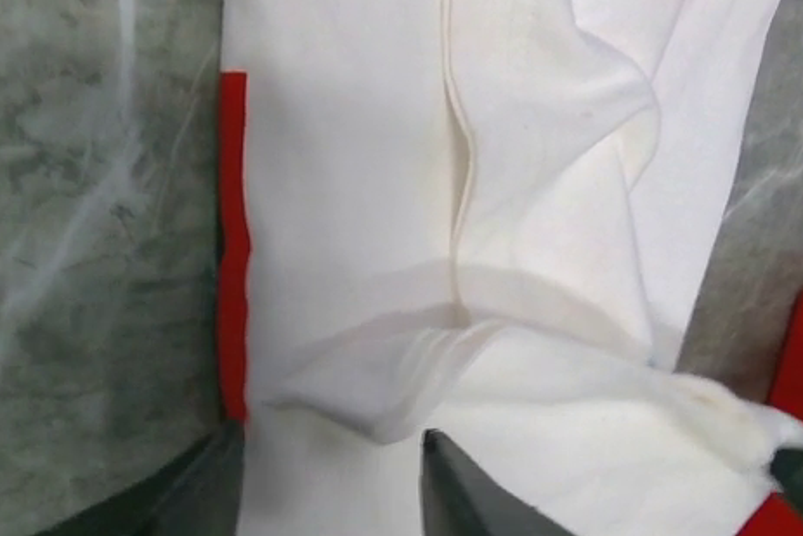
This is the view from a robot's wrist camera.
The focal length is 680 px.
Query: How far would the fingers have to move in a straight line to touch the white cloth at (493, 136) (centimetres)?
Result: 11.1
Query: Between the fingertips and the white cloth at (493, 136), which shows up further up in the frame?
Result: the white cloth at (493, 136)
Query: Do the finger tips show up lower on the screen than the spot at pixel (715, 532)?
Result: no
